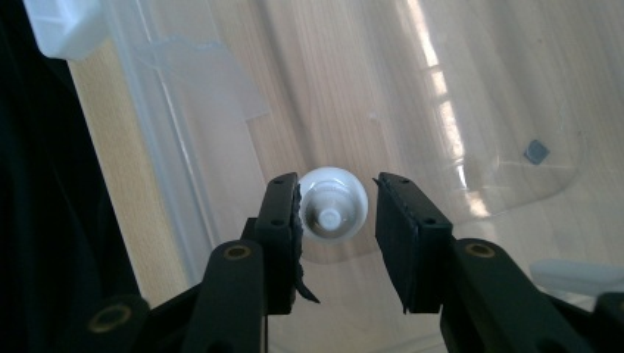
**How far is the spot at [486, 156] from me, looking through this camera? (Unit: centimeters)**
17.5 centimeters

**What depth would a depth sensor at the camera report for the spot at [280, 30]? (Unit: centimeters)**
17.7 centimeters

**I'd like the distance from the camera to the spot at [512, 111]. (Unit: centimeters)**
17.4 centimeters

